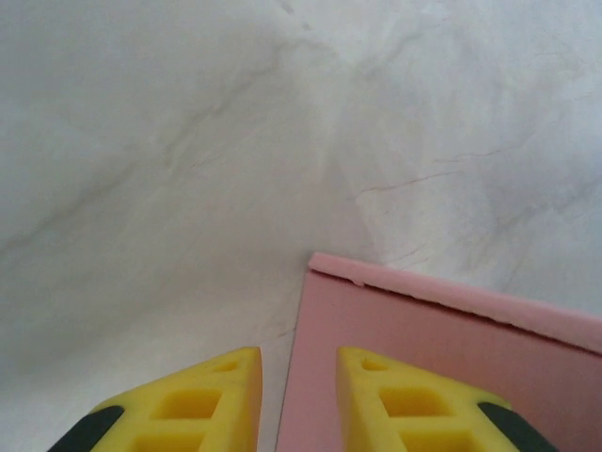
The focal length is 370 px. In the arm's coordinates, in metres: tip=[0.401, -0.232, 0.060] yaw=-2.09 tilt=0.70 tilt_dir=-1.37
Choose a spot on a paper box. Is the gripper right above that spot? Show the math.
Paper box: pixel (451, 367)
Spot straight below the gripper: (238, 330)
Gap right in the picture ≈ 0.023 m
Gap up in the picture ≈ 0.005 m (as if seen from straight overhead; perspective puts the point's pixel below the landing spot)
Picture right, in the arm's axes = (cos(yaw), sin(yaw)) = (cos(-2.09), sin(-2.09)) = (-0.496, -0.868)
Picture up, in the arm's axes = (-sin(yaw), cos(yaw)) = (0.868, -0.496)
Move = gap right × picture right + gap up × picture up = 0.023 × (-0.496, -0.868) + 0.005 × (0.868, -0.496) = (-0.007, -0.022) m
Goal = tip + move = (0.401, -0.232) + (-0.007, -0.022) = (0.394, -0.254) m
Distance to move = √((-0.007)² + (-0.022)²) = 0.023 m
Lined up (within 0.02 m)? 0.023 ≥ 0.02, so no
